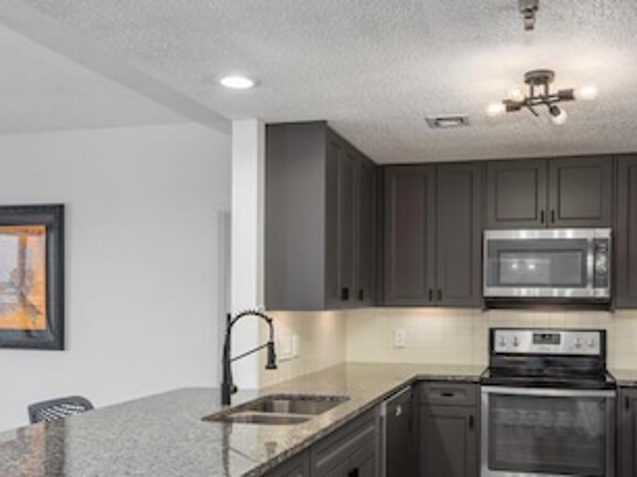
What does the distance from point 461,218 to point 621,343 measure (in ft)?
4.33

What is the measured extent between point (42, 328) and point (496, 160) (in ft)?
11.4

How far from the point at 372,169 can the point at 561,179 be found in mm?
1198

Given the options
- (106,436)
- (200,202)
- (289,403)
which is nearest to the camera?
(106,436)

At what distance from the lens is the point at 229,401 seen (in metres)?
2.87

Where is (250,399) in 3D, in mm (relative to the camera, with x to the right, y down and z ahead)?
(-302, 731, 2988)

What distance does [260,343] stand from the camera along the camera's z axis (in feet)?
11.1

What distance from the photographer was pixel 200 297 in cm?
472

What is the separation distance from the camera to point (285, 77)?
2.75 m

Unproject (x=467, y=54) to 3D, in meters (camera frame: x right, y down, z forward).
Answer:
(0.54, -0.65, 2.41)

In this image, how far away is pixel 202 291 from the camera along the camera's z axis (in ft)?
15.5

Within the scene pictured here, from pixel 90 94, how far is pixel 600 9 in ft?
10.2

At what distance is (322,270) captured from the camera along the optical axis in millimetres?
3419

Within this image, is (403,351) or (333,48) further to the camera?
(403,351)

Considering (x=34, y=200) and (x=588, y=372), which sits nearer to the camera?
(x=588, y=372)

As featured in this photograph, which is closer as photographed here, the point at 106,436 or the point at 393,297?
the point at 106,436

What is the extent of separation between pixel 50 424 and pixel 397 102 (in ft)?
6.38

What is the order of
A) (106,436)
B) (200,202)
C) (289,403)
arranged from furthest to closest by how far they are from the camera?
(200,202) > (289,403) > (106,436)

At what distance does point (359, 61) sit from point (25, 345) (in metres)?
3.72

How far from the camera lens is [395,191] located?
4.47 metres

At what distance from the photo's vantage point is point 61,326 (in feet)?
16.4

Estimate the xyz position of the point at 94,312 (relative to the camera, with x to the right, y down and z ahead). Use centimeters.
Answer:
(-161, 55, 497)

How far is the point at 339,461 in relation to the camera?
2.51 m
